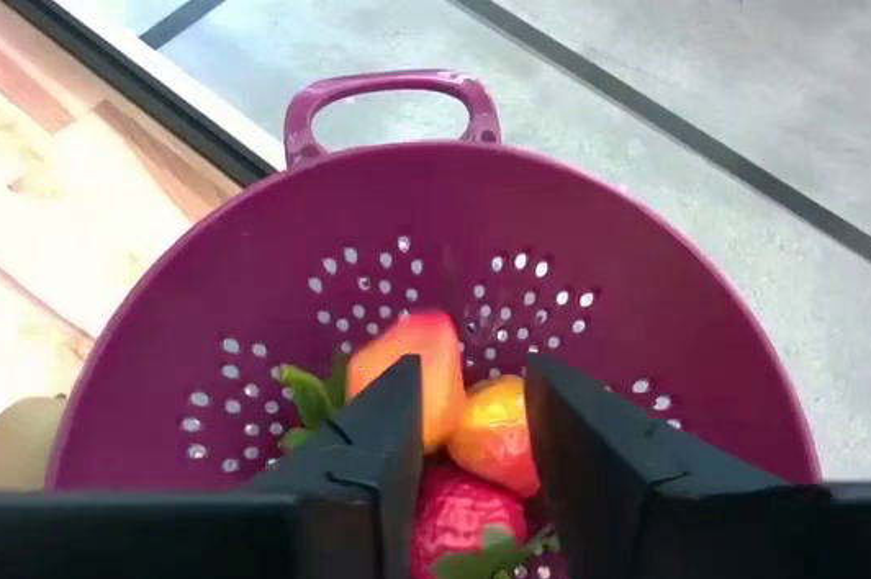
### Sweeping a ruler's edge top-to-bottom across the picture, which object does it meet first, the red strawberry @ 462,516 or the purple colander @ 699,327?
the purple colander

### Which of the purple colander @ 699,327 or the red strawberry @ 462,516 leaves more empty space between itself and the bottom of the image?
the purple colander

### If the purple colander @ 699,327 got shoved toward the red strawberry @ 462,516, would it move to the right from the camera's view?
no

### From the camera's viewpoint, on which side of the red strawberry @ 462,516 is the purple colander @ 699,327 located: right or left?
right

